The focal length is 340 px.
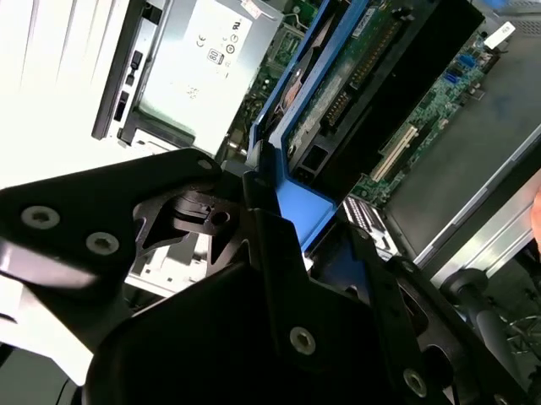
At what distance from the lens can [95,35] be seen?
0.399 meters

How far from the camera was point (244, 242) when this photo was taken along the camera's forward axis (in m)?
0.094

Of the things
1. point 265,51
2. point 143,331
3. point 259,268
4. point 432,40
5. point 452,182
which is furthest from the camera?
point 452,182

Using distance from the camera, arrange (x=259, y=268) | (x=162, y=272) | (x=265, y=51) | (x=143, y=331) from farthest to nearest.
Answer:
(x=162, y=272)
(x=265, y=51)
(x=259, y=268)
(x=143, y=331)

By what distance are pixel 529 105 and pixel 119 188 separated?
372mm

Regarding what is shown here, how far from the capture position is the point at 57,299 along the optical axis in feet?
0.214

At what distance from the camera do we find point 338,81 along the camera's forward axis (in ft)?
0.427

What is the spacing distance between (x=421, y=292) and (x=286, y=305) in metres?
0.063

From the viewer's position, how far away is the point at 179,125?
0.289 m

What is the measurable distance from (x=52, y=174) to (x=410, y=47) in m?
0.526

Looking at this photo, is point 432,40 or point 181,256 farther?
point 181,256

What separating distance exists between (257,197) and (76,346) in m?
0.063

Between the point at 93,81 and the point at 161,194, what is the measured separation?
41.5 centimetres

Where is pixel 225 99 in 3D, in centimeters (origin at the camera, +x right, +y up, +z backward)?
(-3.7, 8.5, -27.9)

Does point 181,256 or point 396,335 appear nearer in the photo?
point 396,335

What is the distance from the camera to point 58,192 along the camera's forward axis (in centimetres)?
7.4

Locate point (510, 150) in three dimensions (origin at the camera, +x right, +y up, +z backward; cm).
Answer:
(21.8, 4.6, -30.0)

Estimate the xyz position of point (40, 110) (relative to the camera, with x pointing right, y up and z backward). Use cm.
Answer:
(-30.7, 12.0, -44.2)

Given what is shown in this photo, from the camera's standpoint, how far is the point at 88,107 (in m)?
0.440

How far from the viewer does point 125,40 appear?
245mm

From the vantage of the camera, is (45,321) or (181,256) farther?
(181,256)

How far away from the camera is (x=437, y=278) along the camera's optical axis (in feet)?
1.904

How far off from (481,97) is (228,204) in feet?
1.347
